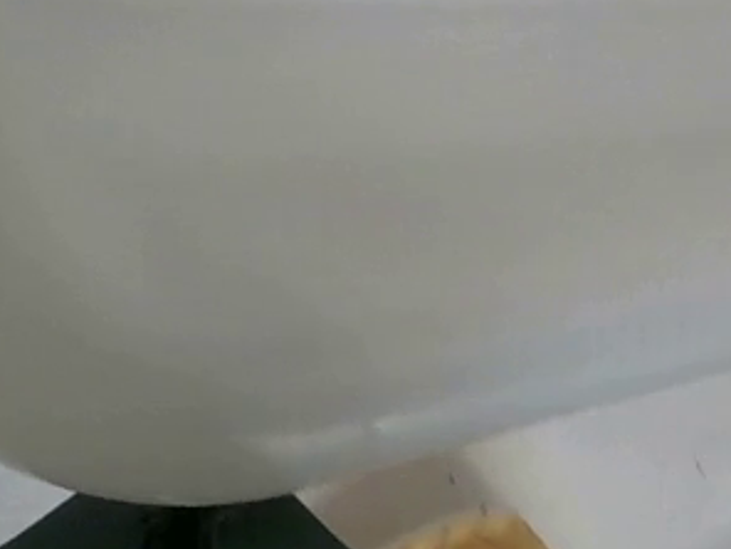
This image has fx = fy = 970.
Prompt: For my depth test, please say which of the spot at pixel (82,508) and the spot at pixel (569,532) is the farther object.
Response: The spot at pixel (569,532) is further away.

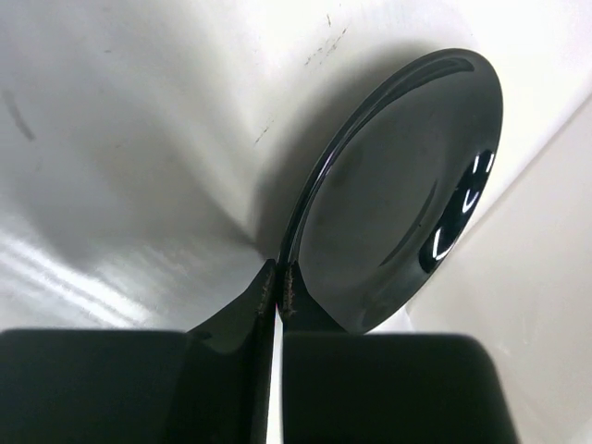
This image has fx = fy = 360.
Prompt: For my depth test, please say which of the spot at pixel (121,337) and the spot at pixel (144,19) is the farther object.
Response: The spot at pixel (144,19) is further away.

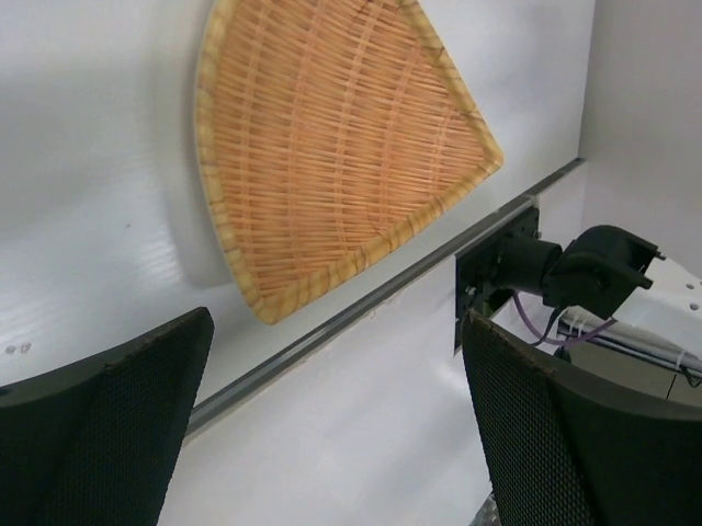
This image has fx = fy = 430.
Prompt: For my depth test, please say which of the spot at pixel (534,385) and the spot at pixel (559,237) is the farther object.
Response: The spot at pixel (559,237) is further away.

